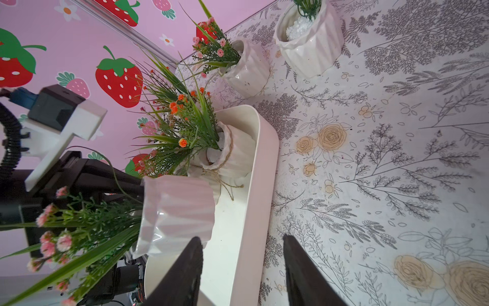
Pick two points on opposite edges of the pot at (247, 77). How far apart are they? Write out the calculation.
True size ≈ 9.3 cm
Opposite edges: (230, 85), (261, 50)
Apparent size = sqrt((261 - 230)^2 + (85 - 50)^2) = 47 px
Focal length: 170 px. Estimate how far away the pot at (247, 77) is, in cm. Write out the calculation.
Depth = focal length * true size / apparent size = 170 * 9.3 / 47 = 33.6 cm
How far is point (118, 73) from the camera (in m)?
0.712
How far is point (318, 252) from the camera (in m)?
0.229
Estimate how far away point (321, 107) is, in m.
0.281
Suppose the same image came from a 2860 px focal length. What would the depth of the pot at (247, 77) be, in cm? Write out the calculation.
Depth = focal length * true size / apparent size = 2860 * 9.3 / 47 = 565.9 cm
